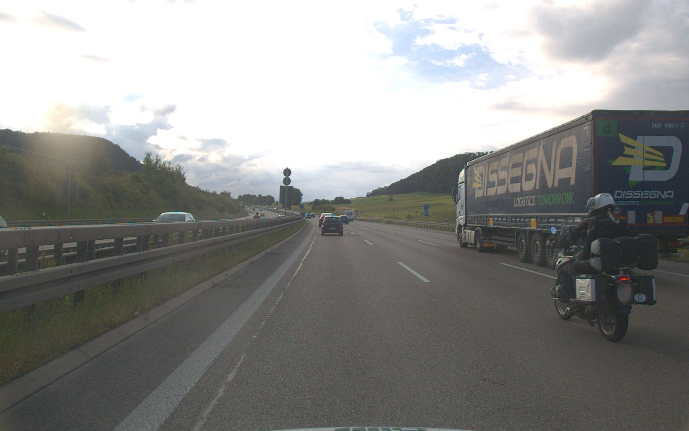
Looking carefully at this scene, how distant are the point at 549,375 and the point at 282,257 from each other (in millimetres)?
15911

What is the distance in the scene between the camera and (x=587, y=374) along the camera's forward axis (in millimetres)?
5787

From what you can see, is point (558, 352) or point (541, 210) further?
point (541, 210)

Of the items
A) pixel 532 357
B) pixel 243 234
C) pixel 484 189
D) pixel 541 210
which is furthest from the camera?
pixel 484 189

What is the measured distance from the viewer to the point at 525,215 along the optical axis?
19418 mm

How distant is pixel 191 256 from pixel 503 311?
654 cm

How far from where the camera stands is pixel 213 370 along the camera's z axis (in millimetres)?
5752

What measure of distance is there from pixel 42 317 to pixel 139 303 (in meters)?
1.62

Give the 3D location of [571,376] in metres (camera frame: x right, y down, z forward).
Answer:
(2.18, 1.54, 5.70)

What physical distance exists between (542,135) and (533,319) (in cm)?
1048

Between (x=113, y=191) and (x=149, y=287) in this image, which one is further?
(x=113, y=191)

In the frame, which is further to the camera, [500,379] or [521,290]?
[521,290]

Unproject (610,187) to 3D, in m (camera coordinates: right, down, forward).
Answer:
(6.08, -0.54, 13.51)

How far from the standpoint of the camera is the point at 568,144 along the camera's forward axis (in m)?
16.0

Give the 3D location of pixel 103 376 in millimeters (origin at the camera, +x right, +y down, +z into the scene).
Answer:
(-2333, 1480, 5483)

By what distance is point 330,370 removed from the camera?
5.84 metres

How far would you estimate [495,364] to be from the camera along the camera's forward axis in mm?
6120

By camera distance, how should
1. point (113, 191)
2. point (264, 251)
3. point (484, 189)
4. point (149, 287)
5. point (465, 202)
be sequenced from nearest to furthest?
point (149, 287) → point (264, 251) → point (484, 189) → point (465, 202) → point (113, 191)

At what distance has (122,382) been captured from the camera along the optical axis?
528cm

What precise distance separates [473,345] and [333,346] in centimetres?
168

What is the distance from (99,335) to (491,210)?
1924cm

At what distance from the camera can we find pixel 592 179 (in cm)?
1457

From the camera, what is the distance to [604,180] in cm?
1385
